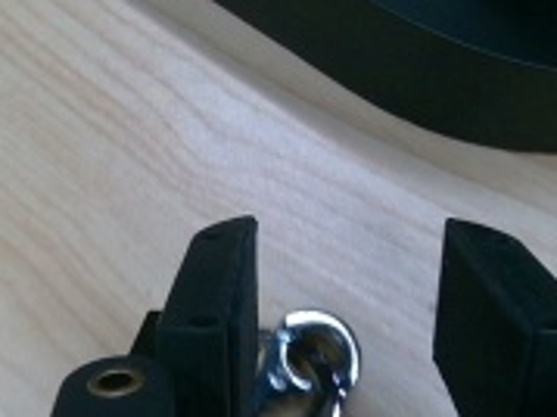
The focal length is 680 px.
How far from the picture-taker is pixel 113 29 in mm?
171

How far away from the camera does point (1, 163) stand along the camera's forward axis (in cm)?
15.4

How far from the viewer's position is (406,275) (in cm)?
14.3

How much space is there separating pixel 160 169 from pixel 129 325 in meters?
0.04

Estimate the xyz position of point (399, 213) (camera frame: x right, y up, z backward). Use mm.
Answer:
(27, -1, -150)

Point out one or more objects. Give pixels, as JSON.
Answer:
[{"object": "small ring", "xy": [297, 415]}]

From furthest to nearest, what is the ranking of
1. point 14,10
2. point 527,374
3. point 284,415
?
point 14,10, point 284,415, point 527,374

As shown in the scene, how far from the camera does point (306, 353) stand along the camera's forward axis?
13.5 cm

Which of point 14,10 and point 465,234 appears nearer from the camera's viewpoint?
point 465,234

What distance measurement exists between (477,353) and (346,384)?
0.163ft

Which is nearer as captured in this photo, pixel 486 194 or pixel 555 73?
pixel 555 73

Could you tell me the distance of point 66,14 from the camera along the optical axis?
0.17m

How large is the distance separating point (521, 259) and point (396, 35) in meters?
0.07

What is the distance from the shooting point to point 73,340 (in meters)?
0.14

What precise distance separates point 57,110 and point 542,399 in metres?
0.13

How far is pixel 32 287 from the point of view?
0.14 meters

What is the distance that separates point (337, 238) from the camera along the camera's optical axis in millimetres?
147

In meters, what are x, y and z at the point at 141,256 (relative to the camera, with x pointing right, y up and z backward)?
(-0.029, -0.010, -0.144)
